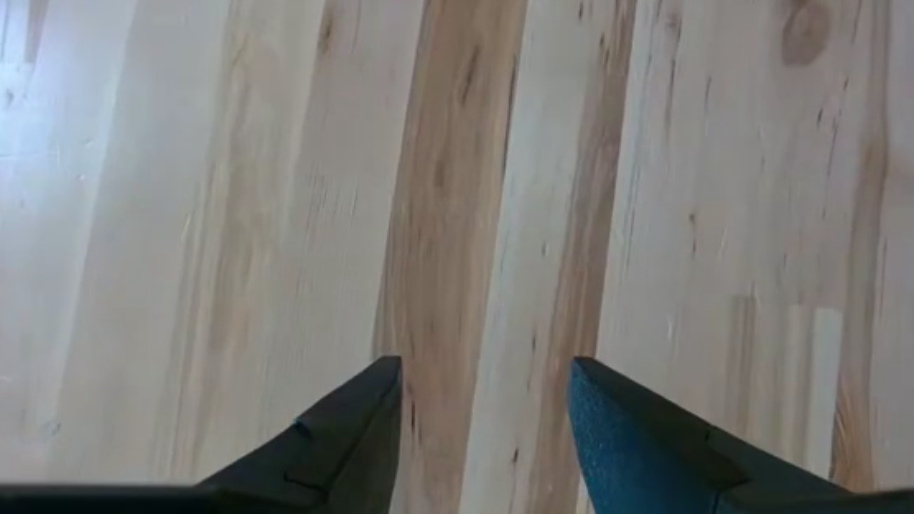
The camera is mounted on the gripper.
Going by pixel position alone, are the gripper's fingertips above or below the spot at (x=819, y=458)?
above
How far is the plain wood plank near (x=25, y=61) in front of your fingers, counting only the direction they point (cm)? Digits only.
17.2
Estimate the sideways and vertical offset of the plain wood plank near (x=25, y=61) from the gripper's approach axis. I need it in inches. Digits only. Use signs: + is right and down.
[-8.2, -2.8]
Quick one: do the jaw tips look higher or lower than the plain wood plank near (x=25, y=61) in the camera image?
lower
